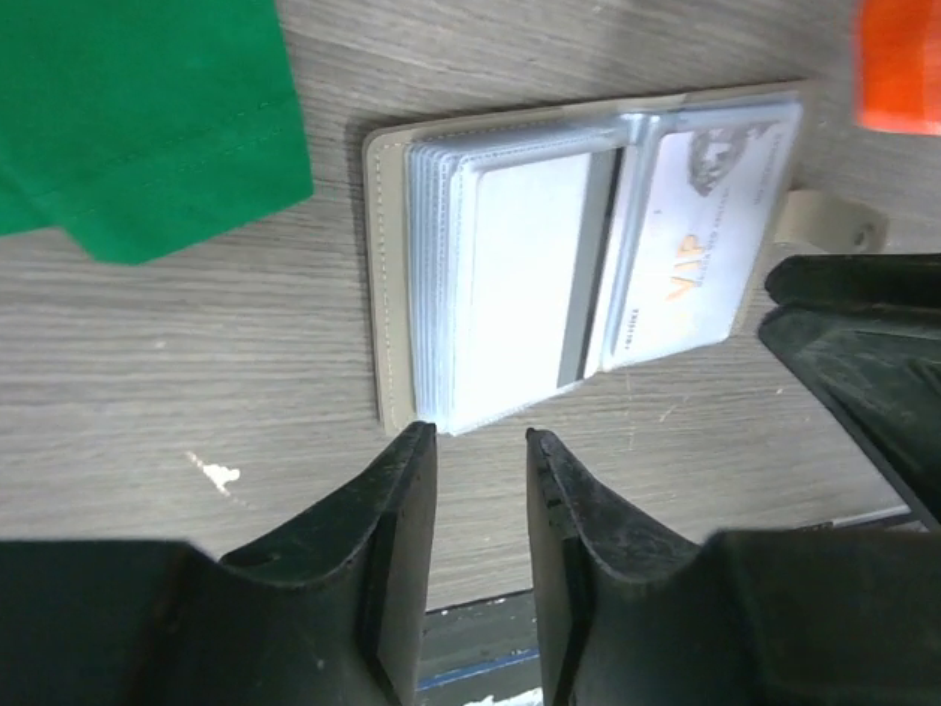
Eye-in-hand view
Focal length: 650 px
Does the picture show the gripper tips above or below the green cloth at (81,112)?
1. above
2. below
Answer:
2
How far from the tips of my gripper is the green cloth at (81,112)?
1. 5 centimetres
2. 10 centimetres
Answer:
2
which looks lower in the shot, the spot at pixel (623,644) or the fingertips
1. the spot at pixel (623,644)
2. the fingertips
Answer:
1
